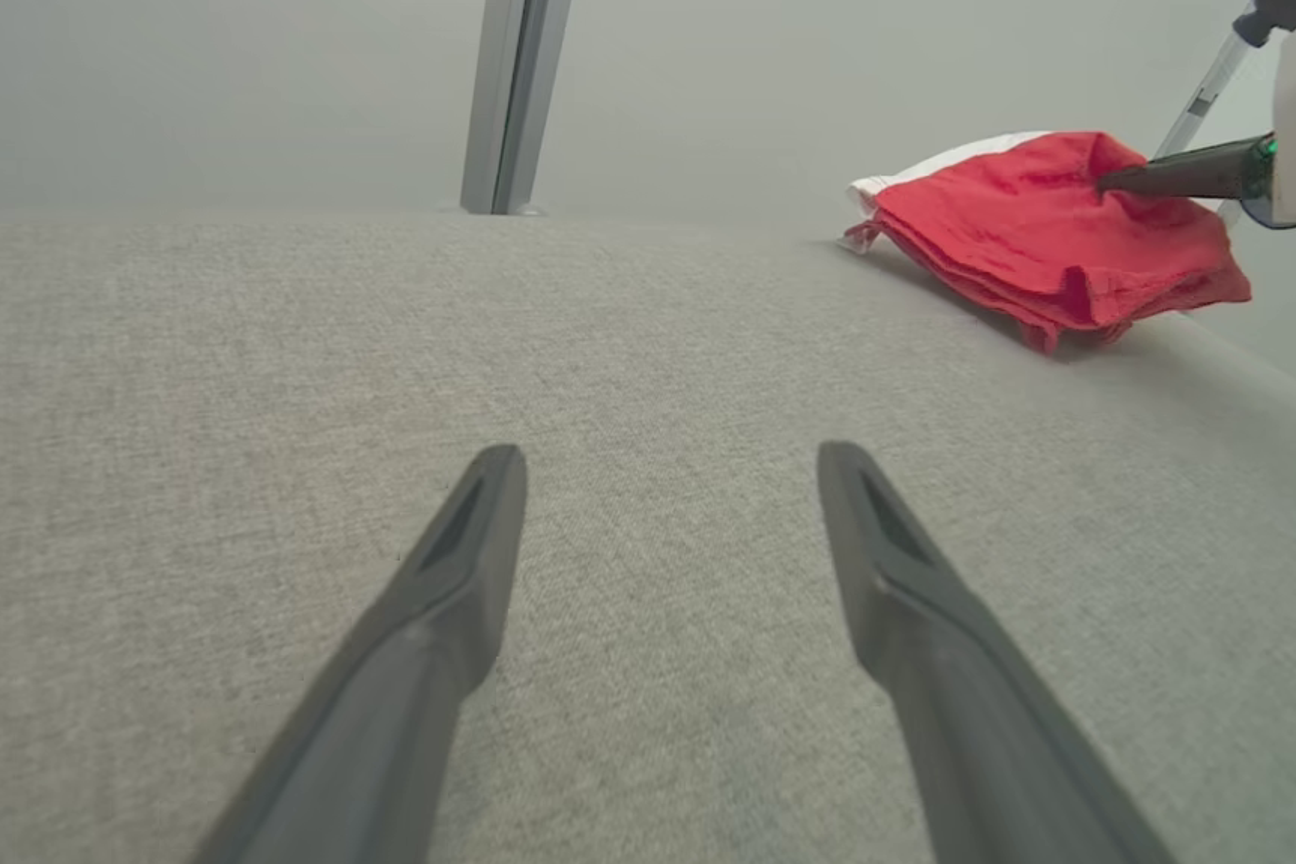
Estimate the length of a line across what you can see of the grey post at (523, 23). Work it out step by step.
Physical span ≈ 6.1 cm
Opposite edges: (485, 17), (563, 30)
Apparent span = √((563 − 485)² + (30 − 17)²) = 79 px
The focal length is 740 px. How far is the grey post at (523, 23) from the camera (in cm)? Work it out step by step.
Distance from the camera = focal length × physical span ÷ apparent span = 740 × 6.1 ÷ 79 = 57.1 cm
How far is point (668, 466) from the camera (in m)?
0.222
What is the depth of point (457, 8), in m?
0.509
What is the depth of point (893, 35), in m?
0.723
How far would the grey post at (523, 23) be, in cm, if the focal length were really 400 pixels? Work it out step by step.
Distance from the camera = focal length × physical span ÷ apparent span = 400 × 6.1 ÷ 79 = 30.9 cm
